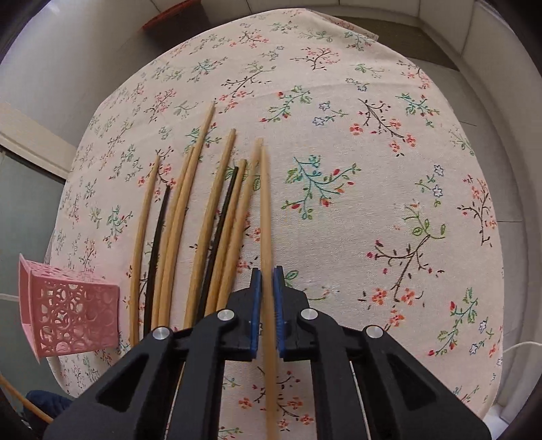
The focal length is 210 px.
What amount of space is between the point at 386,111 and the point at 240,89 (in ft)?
0.458

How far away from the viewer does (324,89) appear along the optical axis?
0.504ft

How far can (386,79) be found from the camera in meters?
0.141

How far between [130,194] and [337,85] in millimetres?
230

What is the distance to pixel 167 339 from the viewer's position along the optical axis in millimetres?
60

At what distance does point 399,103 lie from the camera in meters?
0.132

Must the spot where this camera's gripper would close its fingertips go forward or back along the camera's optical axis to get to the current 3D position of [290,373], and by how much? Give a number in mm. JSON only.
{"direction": "back", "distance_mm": 20}

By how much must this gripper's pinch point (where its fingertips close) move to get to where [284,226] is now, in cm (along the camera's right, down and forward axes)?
(1.0, -3.5, 0.5)

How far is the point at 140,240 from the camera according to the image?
0.162 m

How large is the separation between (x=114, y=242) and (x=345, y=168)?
225 mm

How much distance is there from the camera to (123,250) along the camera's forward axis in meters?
0.169

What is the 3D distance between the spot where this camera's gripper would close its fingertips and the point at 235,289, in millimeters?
23

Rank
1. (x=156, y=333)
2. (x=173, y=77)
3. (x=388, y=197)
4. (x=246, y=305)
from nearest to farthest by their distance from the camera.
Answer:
(x=156, y=333) → (x=246, y=305) → (x=388, y=197) → (x=173, y=77)

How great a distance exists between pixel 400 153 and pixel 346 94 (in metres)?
0.071

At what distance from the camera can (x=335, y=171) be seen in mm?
134

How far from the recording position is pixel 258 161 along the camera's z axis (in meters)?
0.150

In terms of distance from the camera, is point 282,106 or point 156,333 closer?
point 156,333

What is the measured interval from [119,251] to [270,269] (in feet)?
0.515

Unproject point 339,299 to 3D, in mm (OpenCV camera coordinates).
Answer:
(44, 45, 115)

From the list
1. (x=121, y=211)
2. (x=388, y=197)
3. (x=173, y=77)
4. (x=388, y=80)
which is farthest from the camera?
(x=173, y=77)

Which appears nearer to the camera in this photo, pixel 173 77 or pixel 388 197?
pixel 388 197

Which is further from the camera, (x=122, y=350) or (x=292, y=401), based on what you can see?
(x=122, y=350)

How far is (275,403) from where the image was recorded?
0.104 metres

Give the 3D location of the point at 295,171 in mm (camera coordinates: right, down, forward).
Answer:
(20, -37, 141)

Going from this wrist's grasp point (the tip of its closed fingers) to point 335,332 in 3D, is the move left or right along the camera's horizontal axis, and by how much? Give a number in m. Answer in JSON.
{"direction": "right", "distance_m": 0.024}

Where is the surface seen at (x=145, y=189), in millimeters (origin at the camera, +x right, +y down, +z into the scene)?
(-119, -34, 178)

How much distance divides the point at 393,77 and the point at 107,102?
1.669 ft
